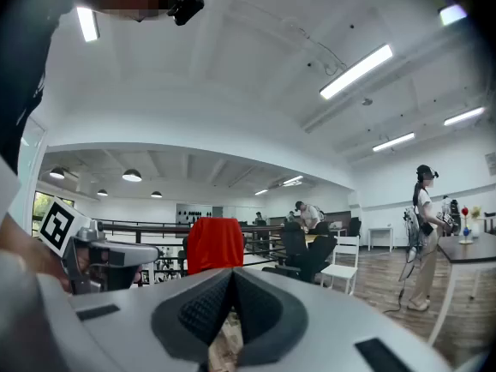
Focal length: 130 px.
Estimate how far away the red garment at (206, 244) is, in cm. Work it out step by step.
Physical size ≈ 41.7 cm
Opposite edges: (187, 247), (243, 241)
Size in the image = √((243 − 187)² + (247 − 241)²) = 56 px
Depth = focal length × physical size ÷ size in the image = 130 × 41.7 ÷ 56 = 96.8 cm
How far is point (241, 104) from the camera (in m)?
2.372
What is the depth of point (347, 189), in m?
3.644
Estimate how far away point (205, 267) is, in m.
0.826
